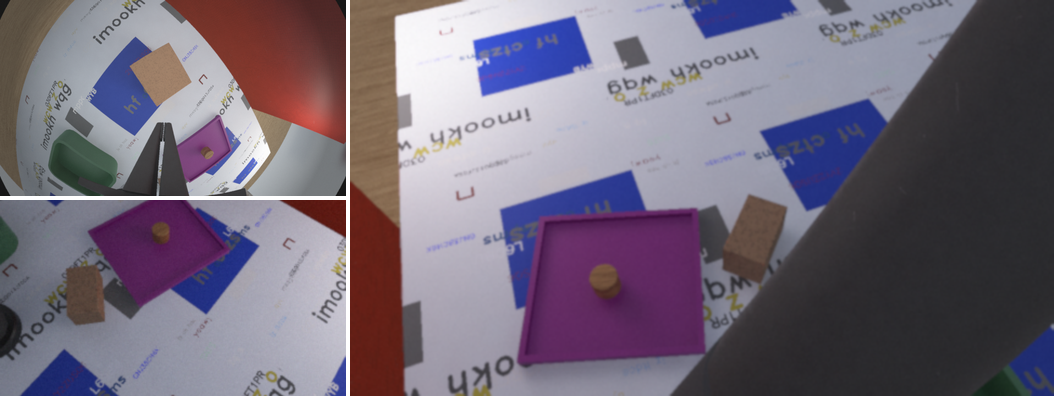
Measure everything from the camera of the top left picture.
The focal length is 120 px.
### From the tips of the fingers, how far forward along the approach axis is the cylinder @ 207,153?
A: 5.7 inches
B: 3.4 inches
C: 16.1 inches
D: 9.5 inches
B

### Sideways move to line up with the tray @ 200,141, please.
A: 3.3 inches left
B: 3.3 inches right
B

### How much farther forward along the gripper's pointing direction is the box @ 161,73 than the fingertips?
A: 3.3 inches
B: 5.5 inches
A

### How deep is the tray @ 200,141 relative to the fingertips, in the gripper's pointing direction?
A: 4.5 inches
B: 8.8 inches
A

### Which way is the cylinder @ 207,153, left or right of the gripper jaws?
A: left
B: right
B

